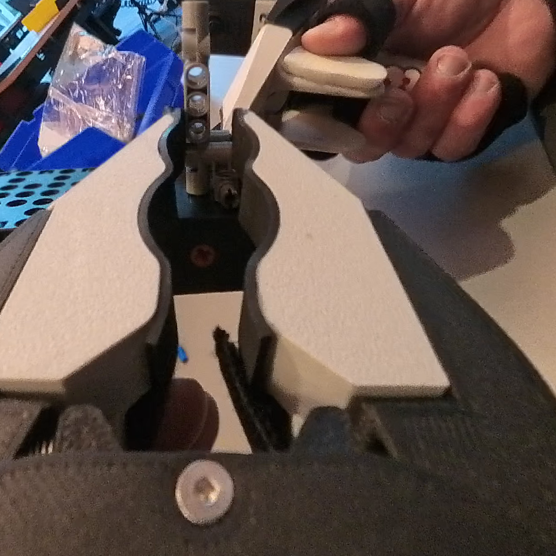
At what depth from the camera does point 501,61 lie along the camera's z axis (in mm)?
233

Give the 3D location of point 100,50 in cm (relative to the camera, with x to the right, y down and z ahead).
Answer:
(-22.9, -29.6, 52.4)

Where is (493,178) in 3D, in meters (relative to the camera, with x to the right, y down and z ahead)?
(0.115, -0.060, 0.269)

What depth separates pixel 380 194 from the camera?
0.31 meters

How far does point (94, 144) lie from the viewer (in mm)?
434

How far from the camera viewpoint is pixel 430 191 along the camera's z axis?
289 millimetres

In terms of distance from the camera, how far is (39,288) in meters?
0.07

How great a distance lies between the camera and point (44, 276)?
0.08m

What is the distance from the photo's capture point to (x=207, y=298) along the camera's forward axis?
13.90 inches

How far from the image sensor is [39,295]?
0.242ft

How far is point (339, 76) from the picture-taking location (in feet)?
0.60
